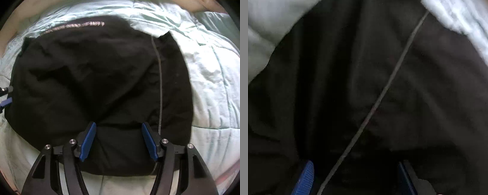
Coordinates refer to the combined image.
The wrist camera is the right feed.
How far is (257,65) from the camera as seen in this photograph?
138 mm

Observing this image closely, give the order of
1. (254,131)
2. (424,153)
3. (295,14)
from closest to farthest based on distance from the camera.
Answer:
(254,131), (424,153), (295,14)

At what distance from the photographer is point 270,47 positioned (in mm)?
145

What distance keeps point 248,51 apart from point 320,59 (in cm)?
7.6

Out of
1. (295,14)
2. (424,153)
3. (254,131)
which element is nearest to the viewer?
(254,131)

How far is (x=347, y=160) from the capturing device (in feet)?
0.384

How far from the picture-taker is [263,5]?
0.142 metres

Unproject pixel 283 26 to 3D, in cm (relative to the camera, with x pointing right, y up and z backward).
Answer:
(-7.9, 6.9, -15.3)

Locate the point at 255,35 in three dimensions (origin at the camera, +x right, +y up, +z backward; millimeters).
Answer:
(-101, 59, -137)

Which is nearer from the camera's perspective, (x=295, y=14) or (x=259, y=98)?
(x=259, y=98)

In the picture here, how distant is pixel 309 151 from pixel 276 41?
0.106 metres

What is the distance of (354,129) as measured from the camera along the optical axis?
0.118 m

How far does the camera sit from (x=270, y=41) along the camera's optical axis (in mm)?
146

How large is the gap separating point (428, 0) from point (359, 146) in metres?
0.295

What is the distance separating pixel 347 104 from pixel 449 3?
357 mm

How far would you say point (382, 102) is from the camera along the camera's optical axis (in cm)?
12.7

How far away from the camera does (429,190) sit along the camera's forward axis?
82mm

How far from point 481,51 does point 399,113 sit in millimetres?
386

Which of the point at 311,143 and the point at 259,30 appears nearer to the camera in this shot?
the point at 311,143

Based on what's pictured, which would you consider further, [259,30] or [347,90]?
[259,30]

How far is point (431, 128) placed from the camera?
12.9 cm

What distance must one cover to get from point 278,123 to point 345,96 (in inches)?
1.89

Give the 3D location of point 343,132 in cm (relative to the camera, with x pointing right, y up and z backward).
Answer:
(-1.6, -2.3, -11.7)
